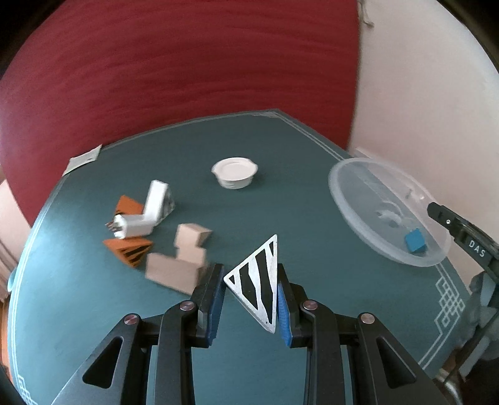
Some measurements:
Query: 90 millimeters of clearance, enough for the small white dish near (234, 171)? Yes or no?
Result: Yes
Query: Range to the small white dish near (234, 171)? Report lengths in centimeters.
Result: 29.6
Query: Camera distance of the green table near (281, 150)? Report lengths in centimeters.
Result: 38.8
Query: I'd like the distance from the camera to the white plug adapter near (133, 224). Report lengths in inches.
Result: 7.9
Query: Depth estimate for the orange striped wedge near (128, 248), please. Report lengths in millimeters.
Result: 180
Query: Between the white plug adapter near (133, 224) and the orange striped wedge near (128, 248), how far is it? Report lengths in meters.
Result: 0.034
